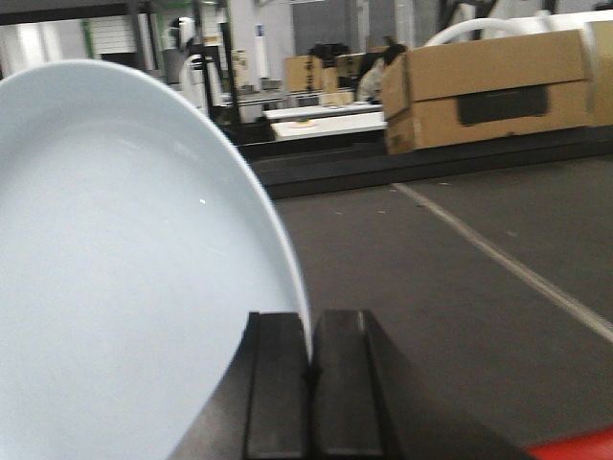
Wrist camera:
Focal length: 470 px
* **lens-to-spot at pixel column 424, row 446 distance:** 7 cm
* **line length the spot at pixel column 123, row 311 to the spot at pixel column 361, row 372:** 11 cm
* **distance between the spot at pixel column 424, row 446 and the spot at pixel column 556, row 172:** 124 cm
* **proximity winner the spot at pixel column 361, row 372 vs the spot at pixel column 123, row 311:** the spot at pixel column 361, row 372
